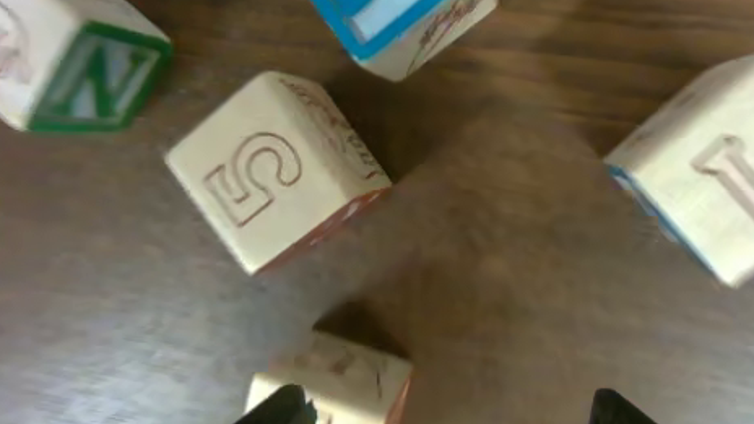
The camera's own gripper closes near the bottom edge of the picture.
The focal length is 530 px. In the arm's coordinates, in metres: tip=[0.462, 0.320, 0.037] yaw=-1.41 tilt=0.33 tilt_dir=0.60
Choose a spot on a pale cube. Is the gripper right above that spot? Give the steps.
Pale cube: pixel (345, 402)
Where the gripper would land: (469, 335)
Offset right in the image ≈ -0.023 m
Offset up in the image ≈ -0.006 m
Image right, in the arm's axes = (cos(yaw), sin(yaw)) = (cos(-1.41), sin(-1.41)) = (0.160, -0.987)
Image up, in the arm's axes = (-sin(yaw), cos(yaw)) = (0.987, 0.160)
Move = offset right × image right + offset up × image up = -0.023 × (0.160, -0.987) + (-0.006) × (0.987, 0.160) = (-0.010, 0.022) m
Goal = tip + move = (0.462, 0.320) + (-0.010, 0.022) = (0.452, 0.342) m
Length of the move = √((-0.010)² + 0.022²) = 0.024 m
Lined up (within 0.02 m)? 0.024 ≥ 0.02, so no
